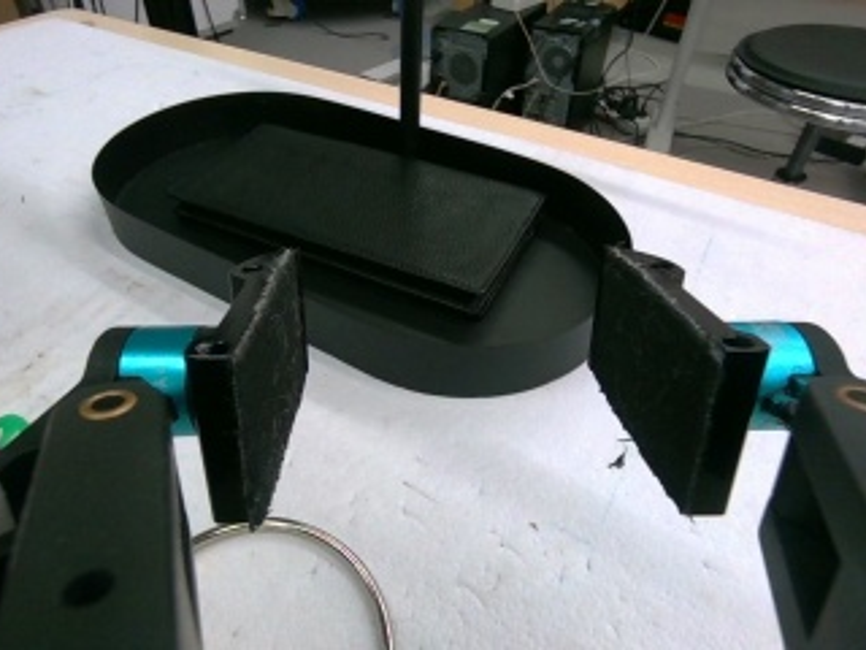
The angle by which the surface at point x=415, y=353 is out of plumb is 0 degrees.
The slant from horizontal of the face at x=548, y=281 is 1 degree.
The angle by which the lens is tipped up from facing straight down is 47 degrees.
